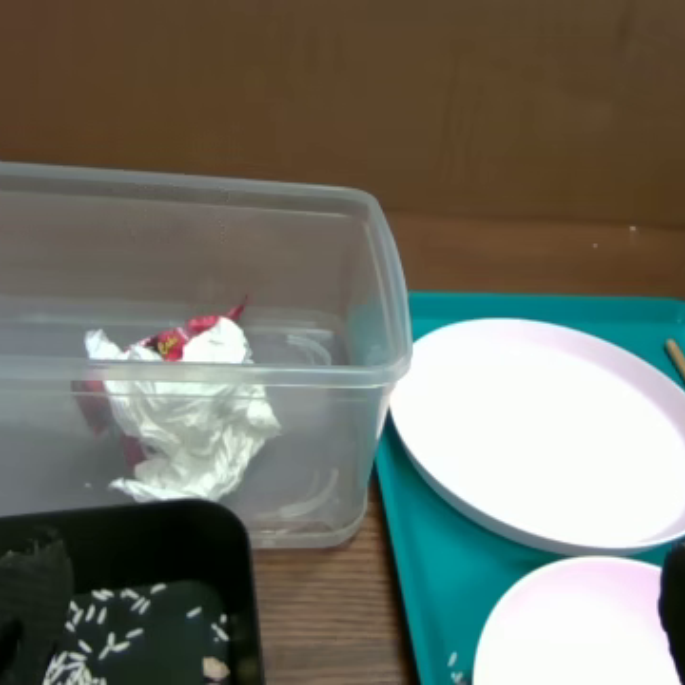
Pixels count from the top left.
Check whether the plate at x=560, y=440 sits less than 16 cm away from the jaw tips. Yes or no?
no
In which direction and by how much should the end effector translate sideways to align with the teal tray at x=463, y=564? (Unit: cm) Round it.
4 cm right
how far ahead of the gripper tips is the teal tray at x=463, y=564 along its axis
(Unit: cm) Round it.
14 cm
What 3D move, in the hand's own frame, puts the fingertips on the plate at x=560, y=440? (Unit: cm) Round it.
11 cm right, 13 cm down and 22 cm forward
